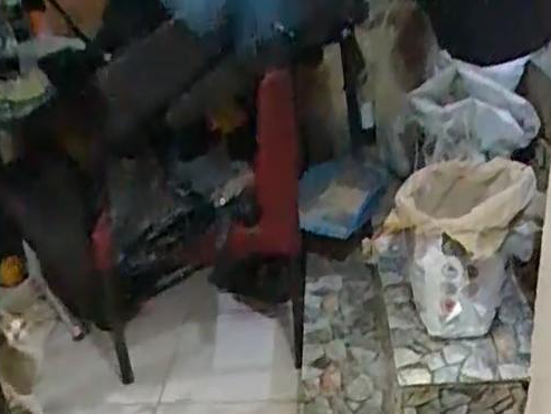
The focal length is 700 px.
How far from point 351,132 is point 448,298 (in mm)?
750

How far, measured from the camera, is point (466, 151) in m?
1.654

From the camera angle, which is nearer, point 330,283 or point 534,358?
point 534,358

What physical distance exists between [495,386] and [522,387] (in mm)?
54

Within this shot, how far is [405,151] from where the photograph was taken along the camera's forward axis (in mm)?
2026

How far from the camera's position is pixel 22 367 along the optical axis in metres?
1.717

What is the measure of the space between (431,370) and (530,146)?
649 mm

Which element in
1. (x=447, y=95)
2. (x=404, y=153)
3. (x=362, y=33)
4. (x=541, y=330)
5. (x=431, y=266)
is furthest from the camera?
(x=404, y=153)

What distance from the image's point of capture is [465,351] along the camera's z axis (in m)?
1.381

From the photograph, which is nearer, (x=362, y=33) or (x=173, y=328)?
(x=362, y=33)

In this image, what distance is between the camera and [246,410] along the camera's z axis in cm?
169.3

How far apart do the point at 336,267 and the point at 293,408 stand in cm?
40.3

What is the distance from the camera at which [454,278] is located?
1.357m

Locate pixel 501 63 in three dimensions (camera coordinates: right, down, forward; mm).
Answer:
(539, -343, 1652)

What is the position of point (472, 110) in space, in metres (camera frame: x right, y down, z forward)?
(0.463, -0.227, 1.628)

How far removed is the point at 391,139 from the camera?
1.982 metres

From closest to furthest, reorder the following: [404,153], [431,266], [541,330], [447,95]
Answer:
1. [541,330]
2. [431,266]
3. [447,95]
4. [404,153]

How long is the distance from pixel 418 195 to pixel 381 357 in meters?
0.419

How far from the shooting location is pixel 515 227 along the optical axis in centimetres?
130.1

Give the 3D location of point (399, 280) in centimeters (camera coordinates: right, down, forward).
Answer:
(28.1, 16.6, 157.4)

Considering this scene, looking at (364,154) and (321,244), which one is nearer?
(321,244)

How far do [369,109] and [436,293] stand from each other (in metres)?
0.784

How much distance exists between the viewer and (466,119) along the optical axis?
1632mm
